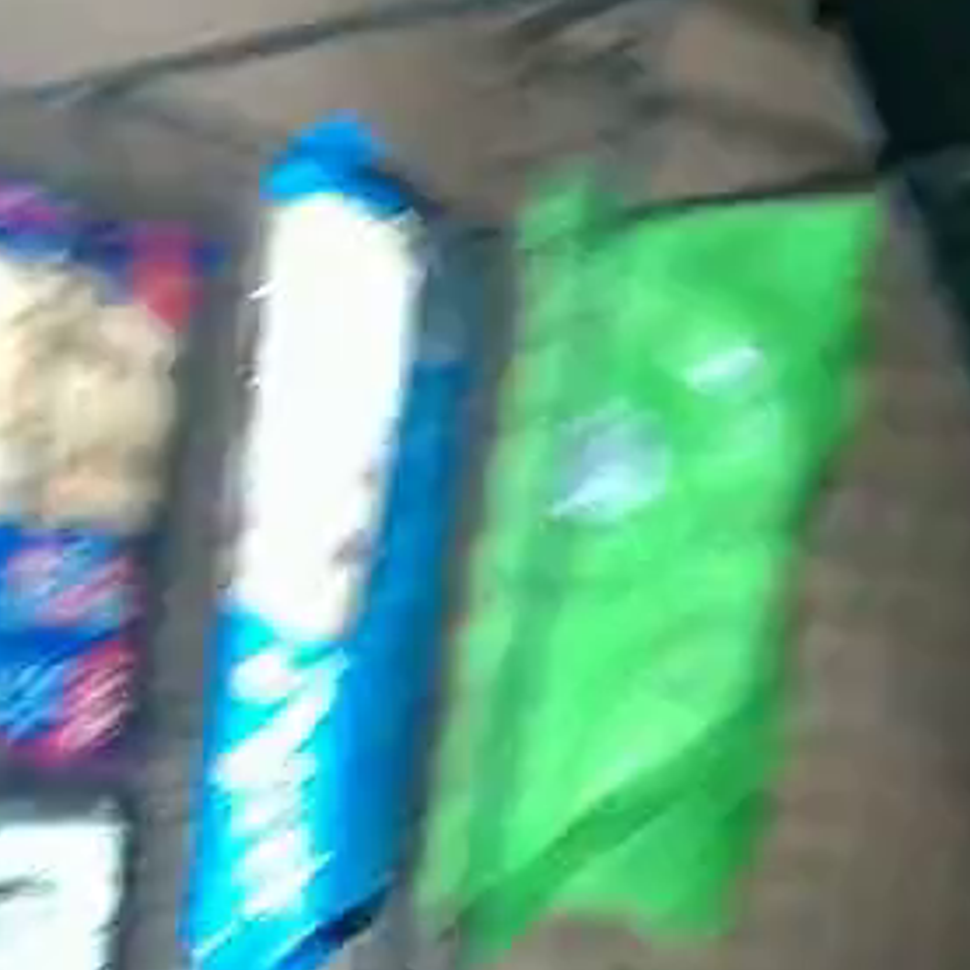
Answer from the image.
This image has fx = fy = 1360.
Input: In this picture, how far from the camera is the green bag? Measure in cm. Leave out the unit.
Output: 19.7
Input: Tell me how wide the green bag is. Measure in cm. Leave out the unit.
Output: 4.6
